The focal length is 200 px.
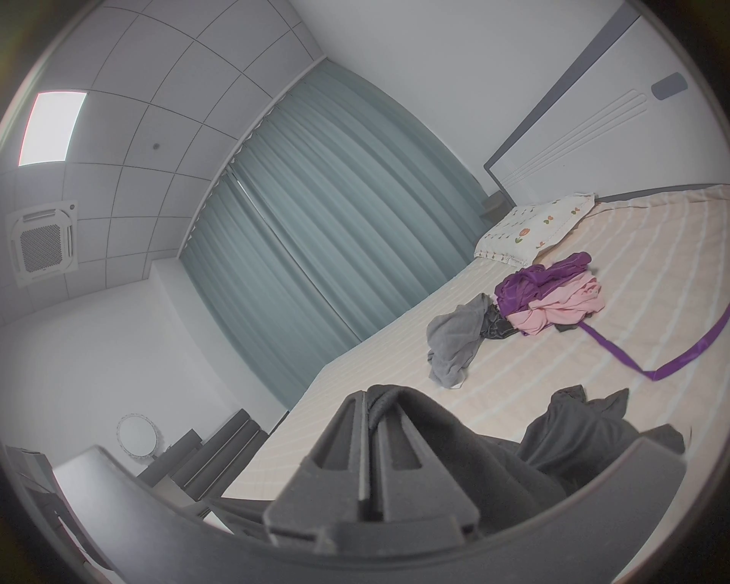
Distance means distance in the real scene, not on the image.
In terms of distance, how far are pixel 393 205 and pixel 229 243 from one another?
6.210 ft

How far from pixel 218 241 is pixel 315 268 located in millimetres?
1411

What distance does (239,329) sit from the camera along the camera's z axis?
2254mm

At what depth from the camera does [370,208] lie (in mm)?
1588

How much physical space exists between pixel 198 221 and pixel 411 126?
2789 mm

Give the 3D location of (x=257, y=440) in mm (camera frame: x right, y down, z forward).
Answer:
(-1281, 1767, 1830)

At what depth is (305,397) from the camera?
1.23 metres

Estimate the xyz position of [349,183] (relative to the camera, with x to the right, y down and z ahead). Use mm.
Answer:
(-125, -940, 1575)

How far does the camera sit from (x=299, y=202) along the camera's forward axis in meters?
1.71

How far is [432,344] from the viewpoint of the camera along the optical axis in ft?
1.74

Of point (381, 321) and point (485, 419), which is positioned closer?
point (485, 419)

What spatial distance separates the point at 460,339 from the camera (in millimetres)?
495

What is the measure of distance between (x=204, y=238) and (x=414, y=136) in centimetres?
271.3

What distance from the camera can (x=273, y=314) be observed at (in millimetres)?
2056

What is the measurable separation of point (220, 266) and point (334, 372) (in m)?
1.98

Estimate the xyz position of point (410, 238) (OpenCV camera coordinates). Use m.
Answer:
(0.384, -0.448, 1.574)

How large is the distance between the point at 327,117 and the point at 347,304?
1813mm

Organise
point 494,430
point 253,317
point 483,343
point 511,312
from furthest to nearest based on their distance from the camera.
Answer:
1. point 253,317
2. point 483,343
3. point 511,312
4. point 494,430

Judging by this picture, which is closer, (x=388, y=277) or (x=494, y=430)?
(x=494, y=430)

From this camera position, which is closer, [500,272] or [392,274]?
[500,272]

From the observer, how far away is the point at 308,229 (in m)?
1.75

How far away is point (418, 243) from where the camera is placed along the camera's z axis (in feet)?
5.15

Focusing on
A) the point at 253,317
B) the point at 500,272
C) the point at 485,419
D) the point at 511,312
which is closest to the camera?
the point at 485,419
